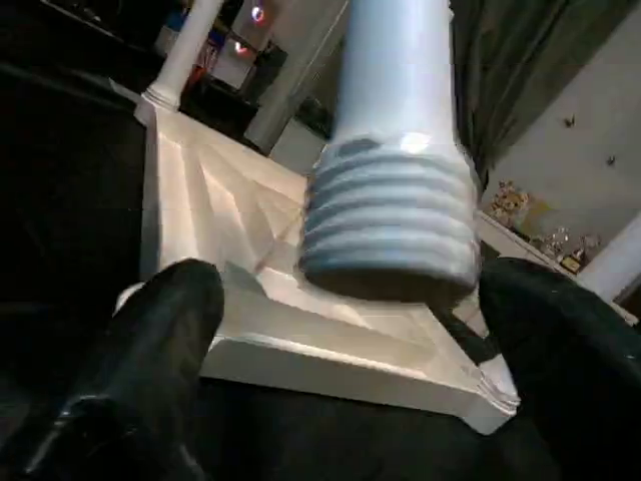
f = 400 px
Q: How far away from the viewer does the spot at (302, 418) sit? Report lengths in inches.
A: 10.9 inches
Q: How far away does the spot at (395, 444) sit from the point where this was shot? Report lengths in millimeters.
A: 315 millimeters
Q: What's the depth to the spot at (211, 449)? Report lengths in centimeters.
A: 21.2 centimeters
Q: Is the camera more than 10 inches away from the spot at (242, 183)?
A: Yes
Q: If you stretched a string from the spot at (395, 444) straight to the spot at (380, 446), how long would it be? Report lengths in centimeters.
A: 2.1 centimeters
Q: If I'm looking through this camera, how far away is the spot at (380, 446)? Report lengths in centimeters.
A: 30.2 centimeters
